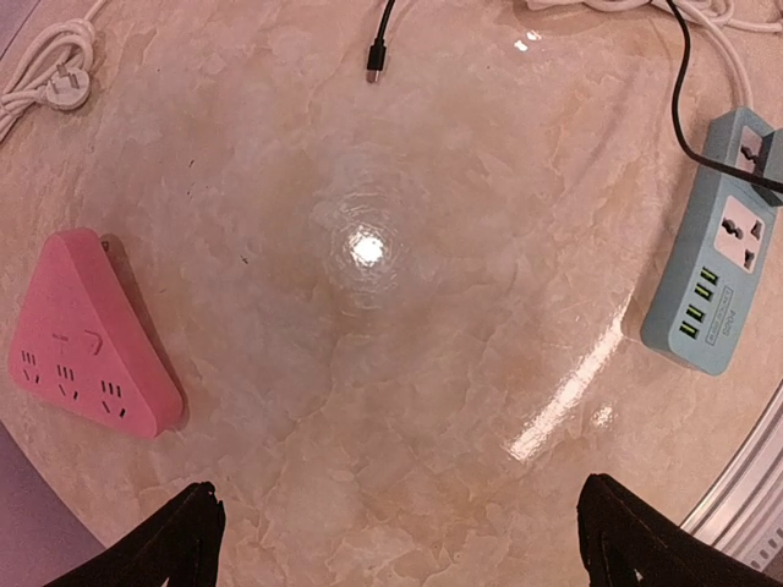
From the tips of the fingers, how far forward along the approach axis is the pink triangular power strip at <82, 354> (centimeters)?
roughly 11.0 cm

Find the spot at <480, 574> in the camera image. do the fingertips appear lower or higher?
higher

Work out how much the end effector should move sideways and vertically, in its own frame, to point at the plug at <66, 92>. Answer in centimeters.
23.3 cm left, 11.8 cm up

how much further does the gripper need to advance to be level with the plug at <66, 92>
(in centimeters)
roughly 20.2 cm

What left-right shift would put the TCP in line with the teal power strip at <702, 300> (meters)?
0.161 m right

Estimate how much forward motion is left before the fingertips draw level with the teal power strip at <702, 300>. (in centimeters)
roughly 10.2 cm

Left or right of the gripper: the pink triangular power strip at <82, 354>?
left

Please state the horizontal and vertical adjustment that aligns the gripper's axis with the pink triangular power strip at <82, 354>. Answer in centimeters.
18.4 cm left, 3.7 cm down

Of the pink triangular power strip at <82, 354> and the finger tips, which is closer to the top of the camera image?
the pink triangular power strip at <82, 354>

